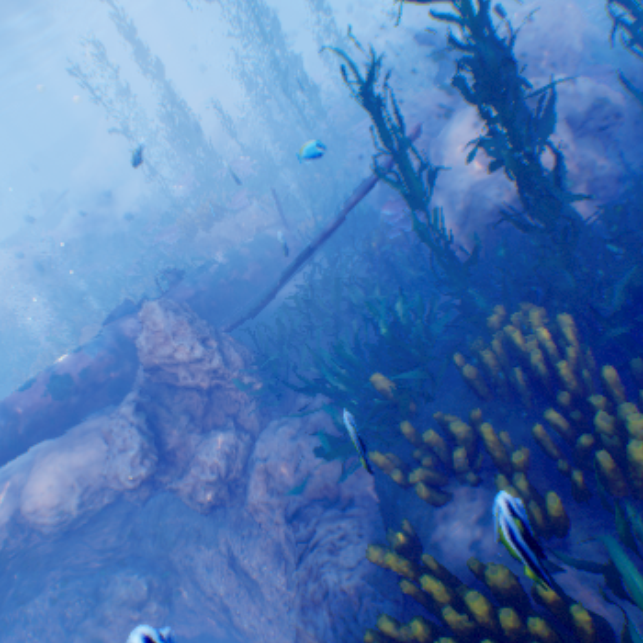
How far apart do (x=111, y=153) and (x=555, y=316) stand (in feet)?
141

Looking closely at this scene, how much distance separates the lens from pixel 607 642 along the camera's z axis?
420 centimetres

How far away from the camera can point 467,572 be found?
5.11m

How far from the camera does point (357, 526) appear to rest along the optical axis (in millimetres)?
6806

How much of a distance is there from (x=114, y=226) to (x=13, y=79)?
26.7m

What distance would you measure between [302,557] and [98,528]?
631 cm

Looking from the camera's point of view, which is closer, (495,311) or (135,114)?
(495,311)

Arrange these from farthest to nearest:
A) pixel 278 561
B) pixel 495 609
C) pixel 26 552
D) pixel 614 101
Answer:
pixel 26 552, pixel 614 101, pixel 278 561, pixel 495 609

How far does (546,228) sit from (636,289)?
1.05 meters

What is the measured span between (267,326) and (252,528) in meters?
3.77

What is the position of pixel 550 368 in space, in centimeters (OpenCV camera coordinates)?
(224, 48, 633)

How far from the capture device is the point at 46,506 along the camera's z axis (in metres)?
9.84

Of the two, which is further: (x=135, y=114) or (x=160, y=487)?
(x=135, y=114)

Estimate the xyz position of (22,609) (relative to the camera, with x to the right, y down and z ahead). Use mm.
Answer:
(-6327, 6095, 11514)

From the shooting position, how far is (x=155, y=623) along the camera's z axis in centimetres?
1082

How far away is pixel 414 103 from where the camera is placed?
45.8ft

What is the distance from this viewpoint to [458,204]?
10331 mm

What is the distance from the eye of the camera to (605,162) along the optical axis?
9.74 m

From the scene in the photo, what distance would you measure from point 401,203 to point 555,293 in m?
5.70

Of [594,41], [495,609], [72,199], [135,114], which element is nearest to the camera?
[495,609]

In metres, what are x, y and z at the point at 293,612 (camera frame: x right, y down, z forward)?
(-0.35, 3.20, 6.41)

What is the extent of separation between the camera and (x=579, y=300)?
22.5ft

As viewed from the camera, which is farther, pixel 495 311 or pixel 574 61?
pixel 574 61
